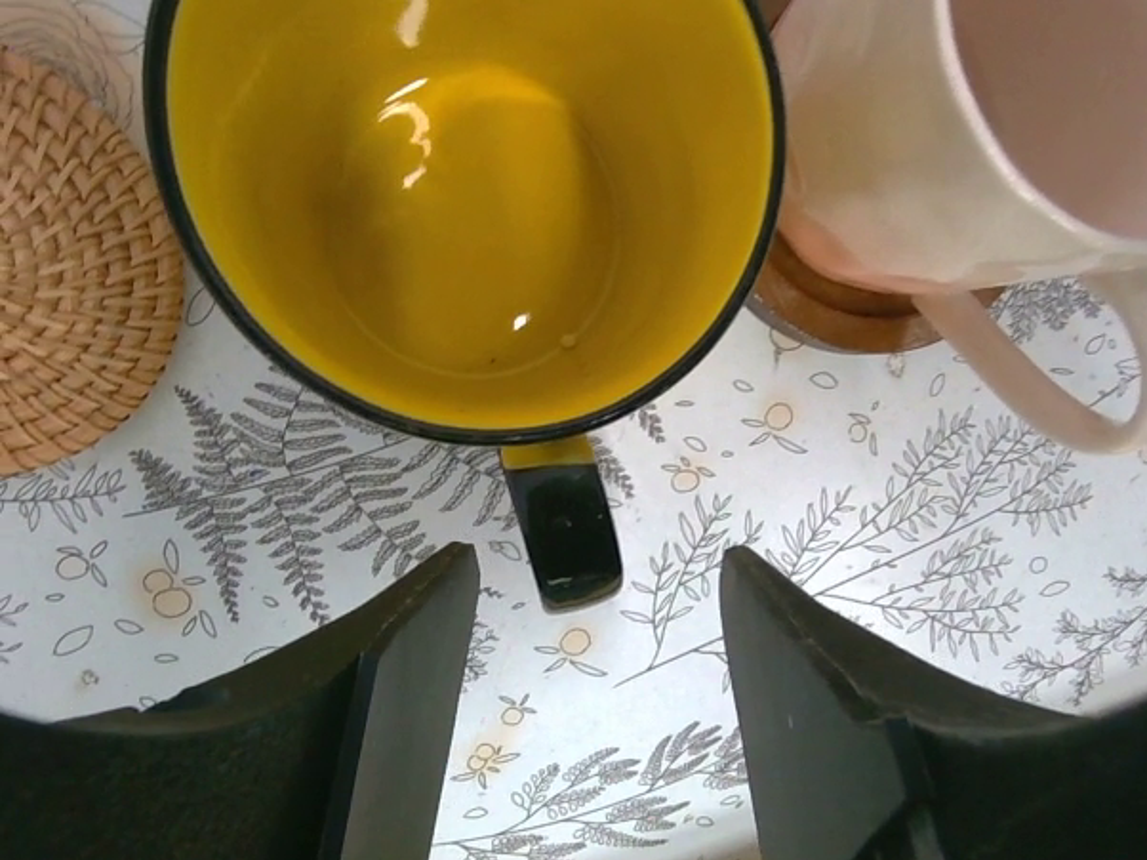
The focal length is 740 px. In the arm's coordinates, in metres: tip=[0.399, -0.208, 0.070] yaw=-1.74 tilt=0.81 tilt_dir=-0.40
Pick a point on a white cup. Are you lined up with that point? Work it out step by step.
White cup: at (984, 143)
Where the gripper would land if it went straight down: (595, 560)
Error right in the picture ~ 0.054 m
Error up in the picture ~ 0.072 m
Picture right, in the arm's axes = (cos(yaw), sin(yaw)) = (cos(-1.74), sin(-1.74)) = (-0.168, -0.986)
Picture up, in the arm's axes = (-sin(yaw), cos(yaw)) = (0.986, -0.168)
Move = error right * picture right + error up * picture up = 0.054 * (-0.168, -0.986) + 0.072 * (0.986, -0.168) = (0.062, -0.065) m
Goal = tip + move = (0.399, -0.208) + (0.062, -0.065) = (0.461, -0.273) m
Length of the move = sqrt(0.062**2 + (-0.065)**2) = 0.090 m
Lined up (within 0.02 m)? 0.090 >= 0.02, so no
